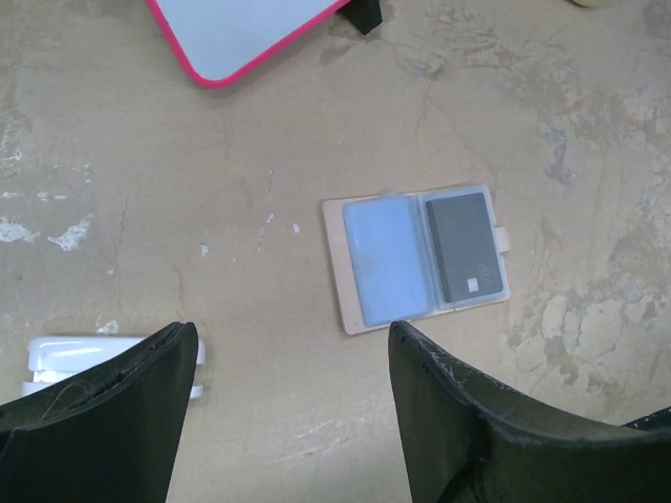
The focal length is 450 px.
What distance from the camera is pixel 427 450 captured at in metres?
0.100

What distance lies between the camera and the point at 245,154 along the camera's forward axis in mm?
339

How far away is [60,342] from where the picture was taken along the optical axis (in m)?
0.264

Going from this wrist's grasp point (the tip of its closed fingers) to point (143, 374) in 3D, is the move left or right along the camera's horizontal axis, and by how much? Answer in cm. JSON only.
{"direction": "left", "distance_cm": 2.8}

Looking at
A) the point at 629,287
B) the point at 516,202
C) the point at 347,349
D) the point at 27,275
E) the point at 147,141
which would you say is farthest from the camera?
the point at 629,287

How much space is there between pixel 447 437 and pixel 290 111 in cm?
31.1

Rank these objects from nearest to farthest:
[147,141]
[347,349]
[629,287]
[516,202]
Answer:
[147,141], [347,349], [516,202], [629,287]

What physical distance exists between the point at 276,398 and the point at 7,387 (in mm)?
172

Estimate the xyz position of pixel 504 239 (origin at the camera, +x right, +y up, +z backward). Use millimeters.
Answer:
(150, 11, -408)

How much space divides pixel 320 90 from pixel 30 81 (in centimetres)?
20.7

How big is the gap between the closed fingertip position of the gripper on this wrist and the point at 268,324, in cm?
18.7

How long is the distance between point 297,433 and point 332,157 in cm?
21.3

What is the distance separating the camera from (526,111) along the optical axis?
1.435ft

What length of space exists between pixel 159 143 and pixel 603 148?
0.423m

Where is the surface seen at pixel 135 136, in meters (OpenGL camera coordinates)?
(-0.142, 0.081, -0.313)

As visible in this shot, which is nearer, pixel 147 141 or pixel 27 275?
pixel 27 275

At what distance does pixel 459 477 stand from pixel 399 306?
276 millimetres

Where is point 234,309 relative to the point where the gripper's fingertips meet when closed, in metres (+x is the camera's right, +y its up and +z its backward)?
(-0.059, -0.015, -0.174)

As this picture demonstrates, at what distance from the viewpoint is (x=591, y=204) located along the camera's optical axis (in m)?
0.450

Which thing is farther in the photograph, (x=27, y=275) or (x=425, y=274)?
(x=425, y=274)

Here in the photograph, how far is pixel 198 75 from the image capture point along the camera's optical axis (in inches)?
12.07

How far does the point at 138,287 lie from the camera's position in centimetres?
30.1

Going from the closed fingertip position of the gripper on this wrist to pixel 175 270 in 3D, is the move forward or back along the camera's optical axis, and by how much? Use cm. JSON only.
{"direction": "forward", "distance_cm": 16.4}

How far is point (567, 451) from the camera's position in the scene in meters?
0.047

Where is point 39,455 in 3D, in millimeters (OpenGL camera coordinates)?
(-41, -28, -60)

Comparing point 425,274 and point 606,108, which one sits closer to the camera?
point 425,274

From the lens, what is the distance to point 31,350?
0.843ft
